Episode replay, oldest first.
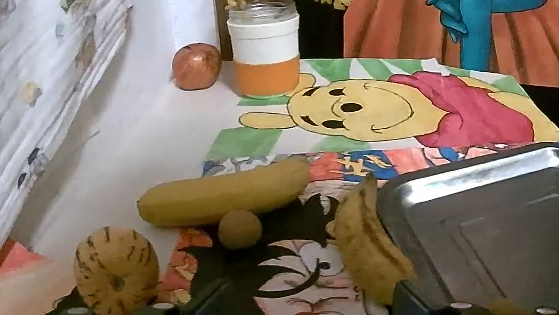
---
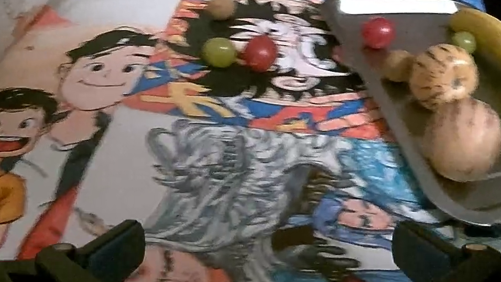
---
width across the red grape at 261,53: 2.6 centimetres
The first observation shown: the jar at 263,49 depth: 42.5 centimetres
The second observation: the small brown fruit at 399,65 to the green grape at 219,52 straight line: 14.7 centimetres
